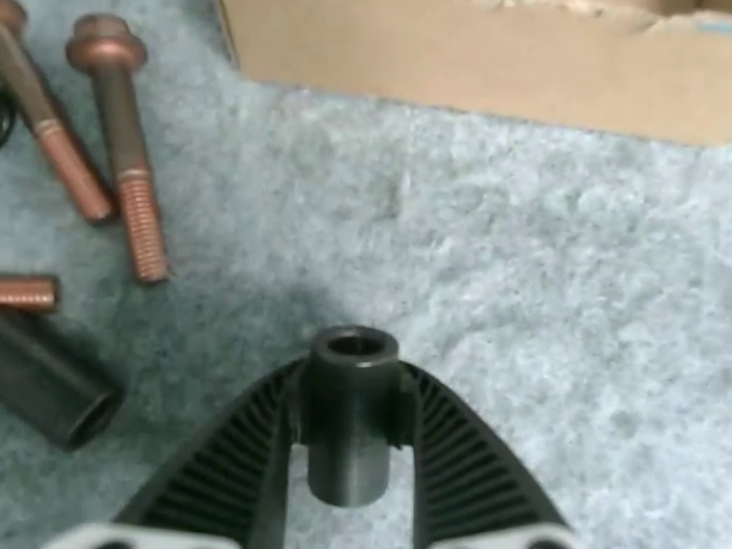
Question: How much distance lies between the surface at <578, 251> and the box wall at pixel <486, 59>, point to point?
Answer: Roughly 6 cm in a straight line.

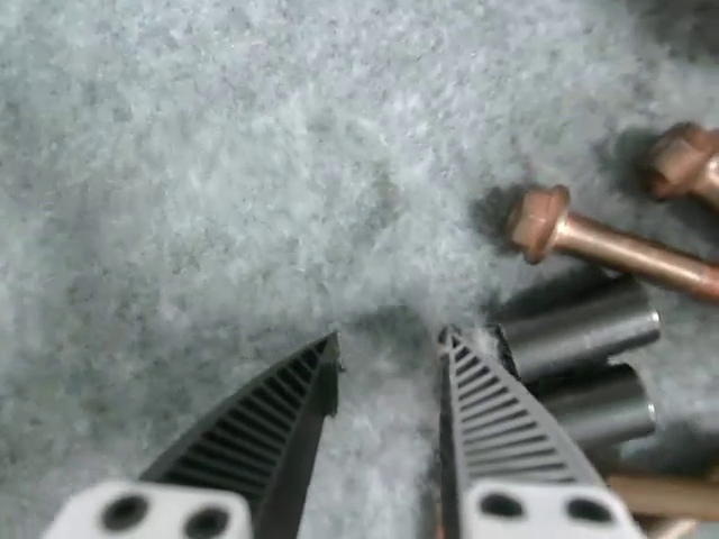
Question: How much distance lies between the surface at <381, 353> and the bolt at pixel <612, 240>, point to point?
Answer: Roughly 6 cm in a straight line.

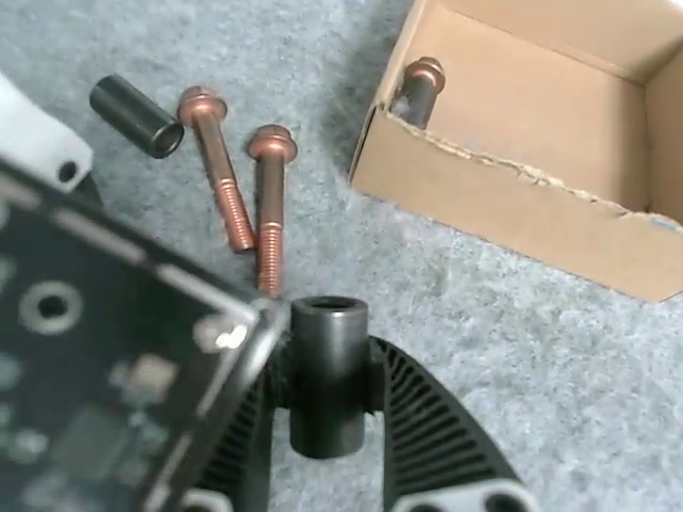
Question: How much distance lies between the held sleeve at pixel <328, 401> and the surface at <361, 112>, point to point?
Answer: Roughly 16 cm in a straight line.

